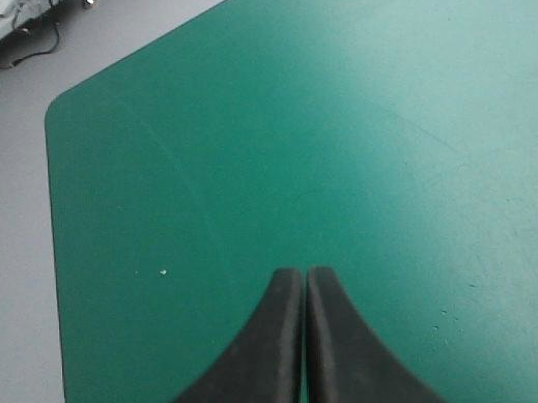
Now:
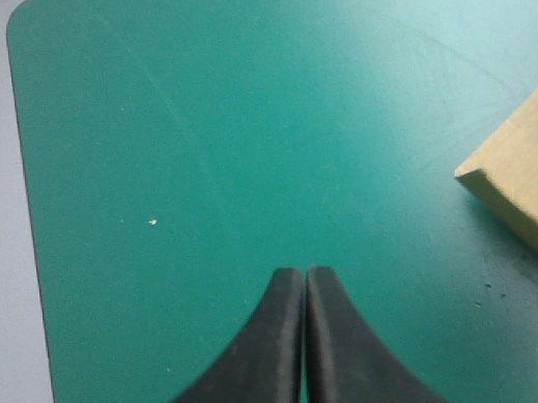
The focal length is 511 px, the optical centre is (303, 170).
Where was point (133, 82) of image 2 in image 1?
[151, 154]
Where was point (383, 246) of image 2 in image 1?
[357, 282]
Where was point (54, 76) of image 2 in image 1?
[84, 151]
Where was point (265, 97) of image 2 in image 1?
[261, 163]
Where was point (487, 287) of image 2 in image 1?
[443, 312]
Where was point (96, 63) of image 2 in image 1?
[121, 140]
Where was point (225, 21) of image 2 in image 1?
[230, 104]
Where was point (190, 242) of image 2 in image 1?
[193, 286]
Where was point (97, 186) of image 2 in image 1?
[115, 242]
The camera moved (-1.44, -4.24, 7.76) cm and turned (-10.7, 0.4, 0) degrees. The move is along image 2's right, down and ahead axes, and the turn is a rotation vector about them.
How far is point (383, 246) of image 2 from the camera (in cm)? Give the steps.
Match in image 1: (357, 282)
Lens distortion: small
Without the rotation = (357, 282) rotated by (10.7, -0.4, 0) degrees = (352, 185)
Disparity in y = 185 − 246 = -61 px
Pixels from centre = 185 − 170 = 15 px
Depth = (focal length × move down − pixels from centre × move ahead) ÷ disparity = (511 × (-4.24) − 15 × 7.76) ÷ (-61) = (-2166.64 − 116.4) ÷ (-61) = -2283.04 ÷ (-61) = 37.4 cm
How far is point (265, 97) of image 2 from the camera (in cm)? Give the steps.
Match in image 1: (261, 163)
Lens distortion: small
Without the rotation = (261, 163) rotated by (10.7, -0.4, 0) degrees = (257, 66)
Disparity in y = 66 − 97 = -31 px
Pixels from centre = 66 − 170 = -104 px
Depth = (focal length × move down − pixels from centre × move ahead) ÷ disparity = (511 × (-4.24) − (-104) × 7.76) ÷ (-31) = (-2166.64 − (-807.04)) ÷ (-31) = -1359.6 ÷ (-31) = 43.9 cm
